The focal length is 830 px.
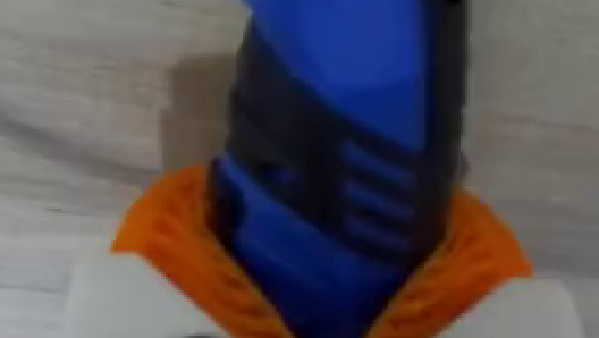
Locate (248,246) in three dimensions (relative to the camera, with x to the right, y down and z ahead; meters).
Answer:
(-0.010, 0.016, 0.171)

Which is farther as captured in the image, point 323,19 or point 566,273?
point 566,273

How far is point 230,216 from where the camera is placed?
0.173m

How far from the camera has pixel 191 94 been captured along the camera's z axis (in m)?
0.188

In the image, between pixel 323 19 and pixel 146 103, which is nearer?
pixel 323 19

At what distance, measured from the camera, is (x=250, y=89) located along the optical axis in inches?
6.63

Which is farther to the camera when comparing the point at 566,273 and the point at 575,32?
the point at 566,273

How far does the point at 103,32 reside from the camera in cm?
17.8

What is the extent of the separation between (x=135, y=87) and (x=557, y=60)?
94 mm

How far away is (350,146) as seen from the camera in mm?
160

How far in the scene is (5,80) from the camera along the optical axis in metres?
0.185

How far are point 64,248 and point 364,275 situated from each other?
0.287 ft

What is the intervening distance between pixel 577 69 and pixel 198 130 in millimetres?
87

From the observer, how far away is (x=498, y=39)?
180mm

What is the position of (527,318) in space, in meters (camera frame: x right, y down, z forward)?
(0.038, 0.025, 0.138)

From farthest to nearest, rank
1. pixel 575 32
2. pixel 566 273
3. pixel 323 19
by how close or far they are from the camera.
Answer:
pixel 566 273
pixel 575 32
pixel 323 19

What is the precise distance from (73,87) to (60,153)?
0.75 inches

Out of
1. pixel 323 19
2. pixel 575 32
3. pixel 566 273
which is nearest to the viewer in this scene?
pixel 323 19

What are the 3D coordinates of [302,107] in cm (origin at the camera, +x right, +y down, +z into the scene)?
(0.1, -1.2, 16.2)

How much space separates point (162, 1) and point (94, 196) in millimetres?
56

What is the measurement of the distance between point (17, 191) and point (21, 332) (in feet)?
0.164

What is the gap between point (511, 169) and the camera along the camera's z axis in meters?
0.200

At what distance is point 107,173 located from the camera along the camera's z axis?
201 millimetres
